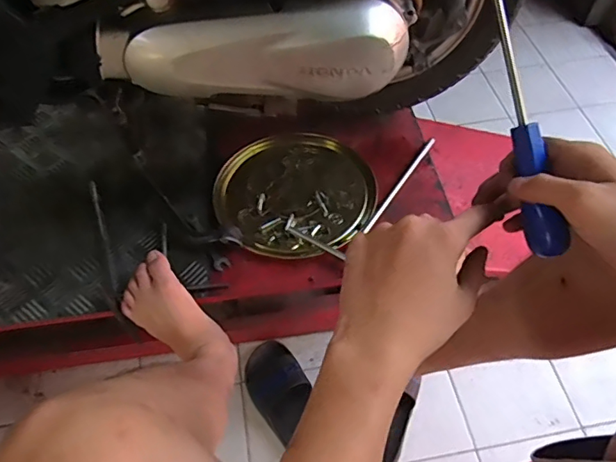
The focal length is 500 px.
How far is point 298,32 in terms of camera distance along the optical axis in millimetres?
581

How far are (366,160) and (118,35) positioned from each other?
45.2 centimetres

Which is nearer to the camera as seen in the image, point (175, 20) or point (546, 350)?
point (546, 350)

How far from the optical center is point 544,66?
1513 mm

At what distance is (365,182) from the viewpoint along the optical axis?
84.6 cm

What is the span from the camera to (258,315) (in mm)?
1005

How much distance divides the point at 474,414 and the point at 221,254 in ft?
1.80

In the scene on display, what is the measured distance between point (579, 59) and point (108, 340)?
1.51 meters

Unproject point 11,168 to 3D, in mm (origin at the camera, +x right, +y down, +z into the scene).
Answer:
(-531, -112, 902)

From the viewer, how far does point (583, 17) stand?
1.58m

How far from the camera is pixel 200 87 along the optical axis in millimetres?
620

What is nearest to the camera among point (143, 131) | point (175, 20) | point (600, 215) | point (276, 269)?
point (600, 215)

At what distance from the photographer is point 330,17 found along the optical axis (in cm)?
57.4

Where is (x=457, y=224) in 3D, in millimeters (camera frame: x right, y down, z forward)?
(100, -4, 337)

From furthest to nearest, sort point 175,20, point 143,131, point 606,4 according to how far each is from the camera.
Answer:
1. point 606,4
2. point 143,131
3. point 175,20

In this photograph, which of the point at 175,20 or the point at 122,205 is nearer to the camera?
the point at 175,20

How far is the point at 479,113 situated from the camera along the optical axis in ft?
4.79

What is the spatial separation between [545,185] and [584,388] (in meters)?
0.86

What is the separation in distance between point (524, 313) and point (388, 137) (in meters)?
0.47

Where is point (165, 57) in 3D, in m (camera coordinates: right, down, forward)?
(-0.167, -0.203, 0.591)

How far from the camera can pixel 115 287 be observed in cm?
72.8

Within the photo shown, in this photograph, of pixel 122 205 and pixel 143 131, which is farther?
pixel 143 131

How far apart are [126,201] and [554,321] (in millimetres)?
661
